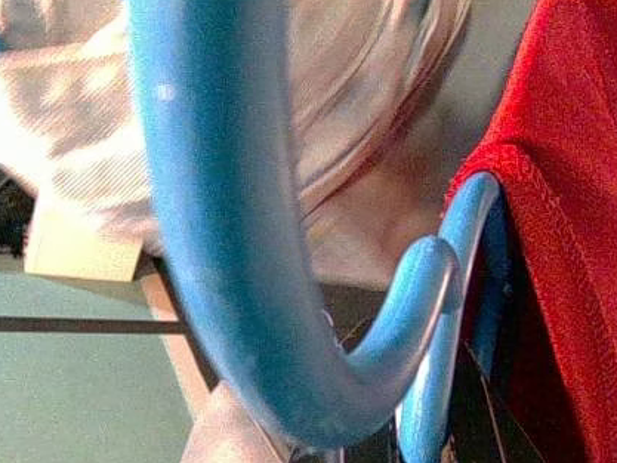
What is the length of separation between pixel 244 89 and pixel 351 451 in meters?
0.043

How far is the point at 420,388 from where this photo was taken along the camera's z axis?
7.1 centimetres

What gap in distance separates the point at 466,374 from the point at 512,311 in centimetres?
2.6

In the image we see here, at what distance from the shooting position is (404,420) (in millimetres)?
70

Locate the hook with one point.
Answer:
[231, 209]

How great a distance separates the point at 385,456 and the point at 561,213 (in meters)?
0.056

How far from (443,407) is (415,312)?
0.61 inches

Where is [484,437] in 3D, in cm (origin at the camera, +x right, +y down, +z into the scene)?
(2.1, 2.5, 7.0)

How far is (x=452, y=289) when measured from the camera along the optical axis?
7.1 cm

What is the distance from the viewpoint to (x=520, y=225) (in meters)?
0.099

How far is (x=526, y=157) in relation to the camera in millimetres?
104

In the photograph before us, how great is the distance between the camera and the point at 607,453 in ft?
0.281

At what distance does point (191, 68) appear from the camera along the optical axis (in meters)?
0.058

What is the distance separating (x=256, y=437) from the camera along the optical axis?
3.111 ft

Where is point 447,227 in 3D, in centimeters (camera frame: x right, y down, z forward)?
(2.1, -0.1, 8.8)
